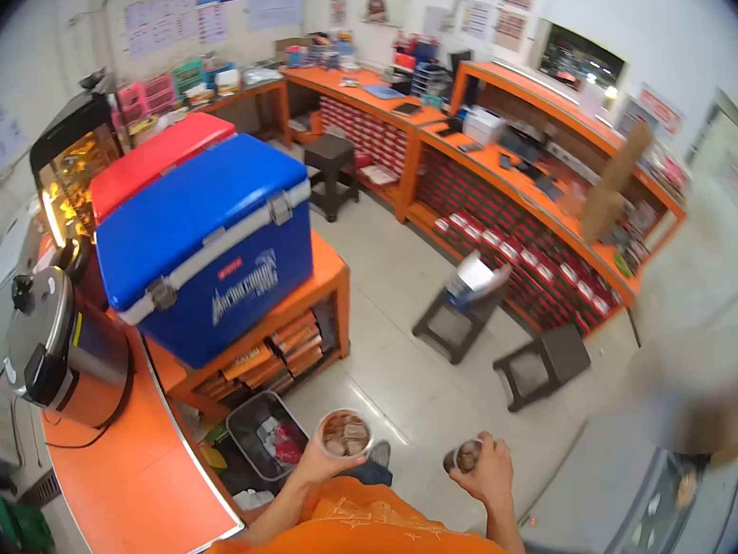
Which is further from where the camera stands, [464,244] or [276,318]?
[464,244]

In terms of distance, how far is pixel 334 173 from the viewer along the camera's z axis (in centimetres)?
195.0

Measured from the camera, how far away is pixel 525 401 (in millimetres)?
1297

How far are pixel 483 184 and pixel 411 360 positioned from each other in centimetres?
117.9

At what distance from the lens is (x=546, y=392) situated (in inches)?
48.31

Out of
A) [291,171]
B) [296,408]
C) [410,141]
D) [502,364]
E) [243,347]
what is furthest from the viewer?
[410,141]

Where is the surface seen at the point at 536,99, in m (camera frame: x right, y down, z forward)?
(0.946, -1.016, 1.232)

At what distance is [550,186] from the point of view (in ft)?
4.44

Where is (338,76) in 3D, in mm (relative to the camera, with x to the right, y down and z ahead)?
(-286, -1858, 2228)

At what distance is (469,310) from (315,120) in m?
2.42

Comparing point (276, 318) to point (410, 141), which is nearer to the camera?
point (276, 318)

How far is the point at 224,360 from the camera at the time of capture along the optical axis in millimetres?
792

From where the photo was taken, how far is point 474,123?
1464 millimetres

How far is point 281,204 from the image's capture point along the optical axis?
1.883 feet

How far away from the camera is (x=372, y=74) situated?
2092mm

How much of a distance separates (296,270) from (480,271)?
0.87 meters

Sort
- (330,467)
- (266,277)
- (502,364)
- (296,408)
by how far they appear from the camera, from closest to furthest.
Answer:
(330,467)
(266,277)
(296,408)
(502,364)

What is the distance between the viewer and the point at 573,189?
4.167 feet

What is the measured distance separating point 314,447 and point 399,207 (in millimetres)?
1914

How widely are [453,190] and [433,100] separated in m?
0.70

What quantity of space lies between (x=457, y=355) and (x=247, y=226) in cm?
138.4

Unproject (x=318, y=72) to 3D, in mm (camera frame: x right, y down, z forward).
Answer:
(-486, -1939, 2246)
